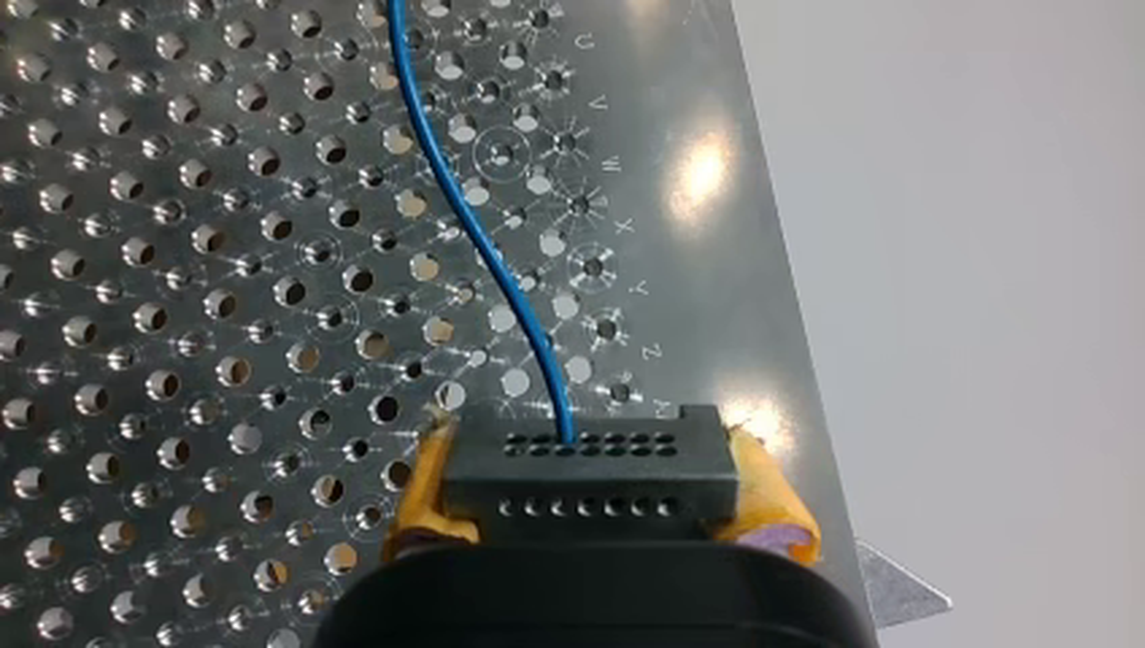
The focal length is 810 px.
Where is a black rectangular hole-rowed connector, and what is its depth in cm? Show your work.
Pixel: (638, 484)
Edges: (443, 478), (735, 471)
Apparent span = sqrt((735 - 443)^2 + (478 - 471)^2) = 292 px
True span ≈ 3.9 cm
Depth = focal length * true span / apparent span = 810 * 3.9 / 292 = 10.8 cm
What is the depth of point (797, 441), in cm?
25.2
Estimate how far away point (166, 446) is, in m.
0.235
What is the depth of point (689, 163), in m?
0.257
